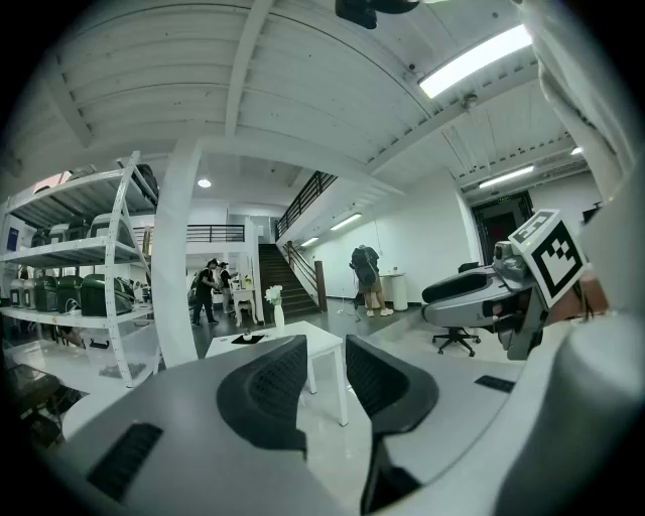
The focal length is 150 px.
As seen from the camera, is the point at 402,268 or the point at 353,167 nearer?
the point at 353,167

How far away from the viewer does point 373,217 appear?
3.715m

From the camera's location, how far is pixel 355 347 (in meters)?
0.095

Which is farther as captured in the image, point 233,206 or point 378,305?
point 233,206

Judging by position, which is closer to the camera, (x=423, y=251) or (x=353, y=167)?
(x=353, y=167)

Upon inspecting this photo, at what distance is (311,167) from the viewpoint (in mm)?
1912

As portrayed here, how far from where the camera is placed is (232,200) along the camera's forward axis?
5681 mm

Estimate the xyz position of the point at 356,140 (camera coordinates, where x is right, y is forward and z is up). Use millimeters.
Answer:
(434, 1733, 1615)

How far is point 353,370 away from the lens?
0.310 feet

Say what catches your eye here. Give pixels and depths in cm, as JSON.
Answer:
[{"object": "table", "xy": [321, 344], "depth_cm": 84.3}]

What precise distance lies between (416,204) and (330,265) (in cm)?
322.6

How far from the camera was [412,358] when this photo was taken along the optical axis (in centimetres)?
6.3

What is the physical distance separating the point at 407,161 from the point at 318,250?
403.6cm

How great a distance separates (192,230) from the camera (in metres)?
5.143

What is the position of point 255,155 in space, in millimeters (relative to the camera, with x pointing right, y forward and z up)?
(-814, 1516, 1239)

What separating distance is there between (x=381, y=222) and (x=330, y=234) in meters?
1.988

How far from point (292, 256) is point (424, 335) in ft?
14.346

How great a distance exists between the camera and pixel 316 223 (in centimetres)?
433.0
